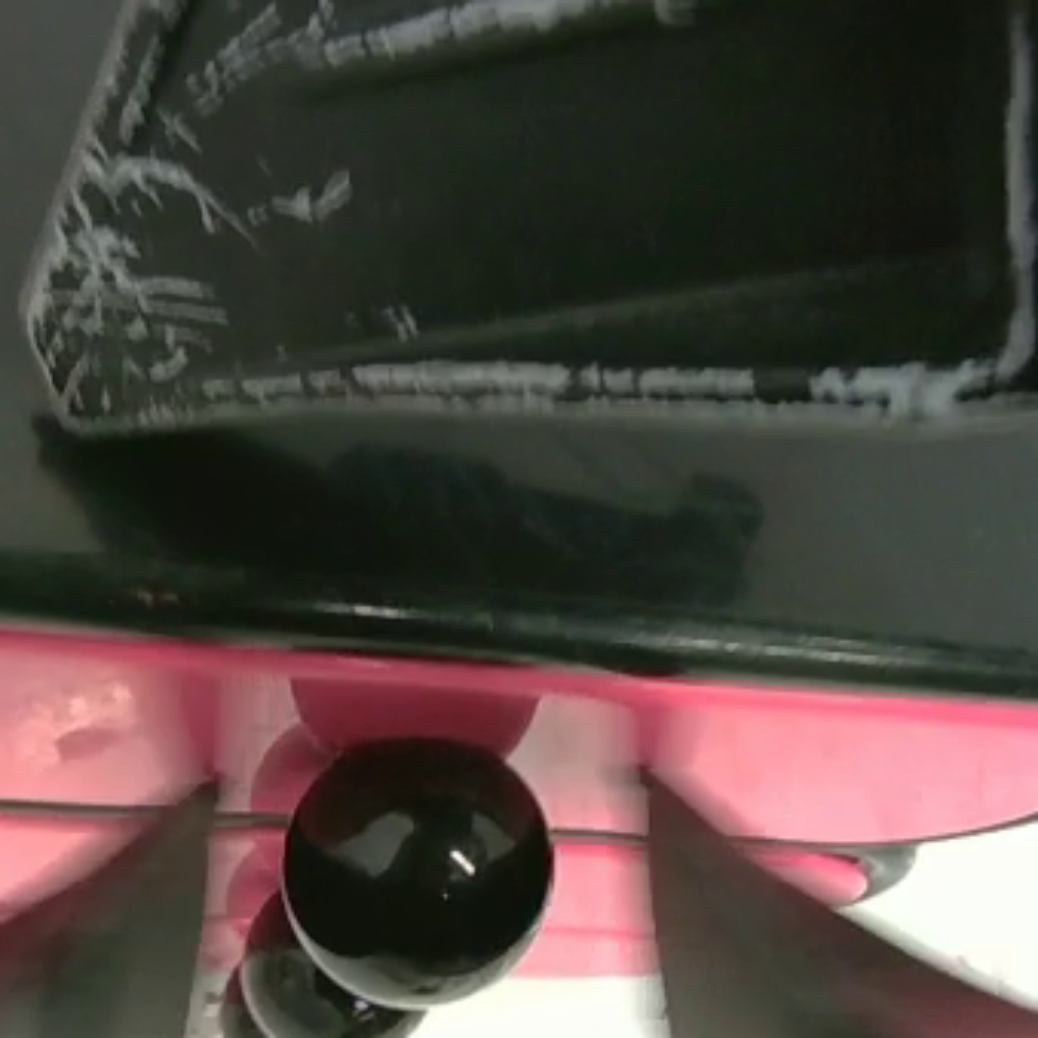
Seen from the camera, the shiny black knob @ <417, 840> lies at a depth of thirteen centimetres.
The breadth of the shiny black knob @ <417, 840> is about three centimetres.
